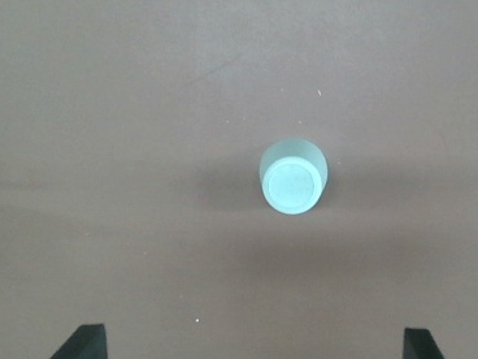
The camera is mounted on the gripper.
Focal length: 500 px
> Does the light blue cup near [294, 164] measure less than 2 inches from side to side? Write 1 for yes and 0 for no.
0
